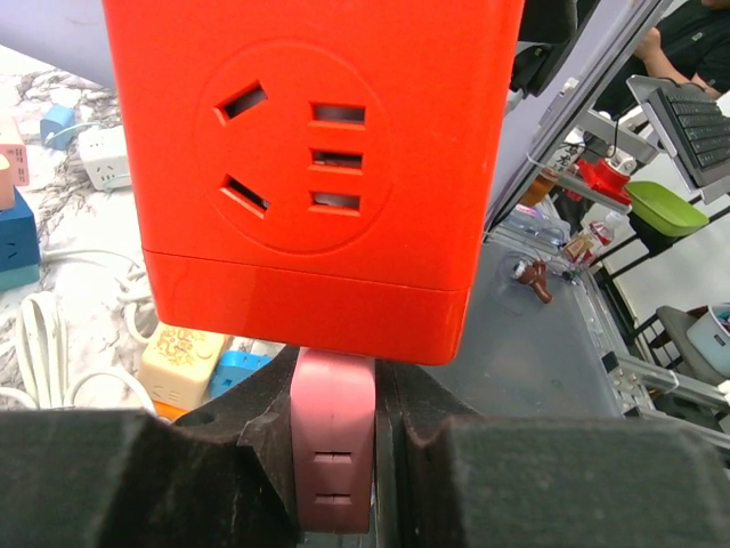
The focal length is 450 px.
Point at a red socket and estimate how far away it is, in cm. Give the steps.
Location: (314, 171)
Edge pixels: (134, 182), (491, 182)
Apparent span = 491 − 134 = 357 px
True span ≈ 5.8 cm
Distance = focal length × true span ÷ apparent span = 450 × 5.8 ÷ 357 = 7.3 cm
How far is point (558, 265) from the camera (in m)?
0.949
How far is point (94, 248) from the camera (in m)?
0.513
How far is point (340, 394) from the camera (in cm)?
8.6
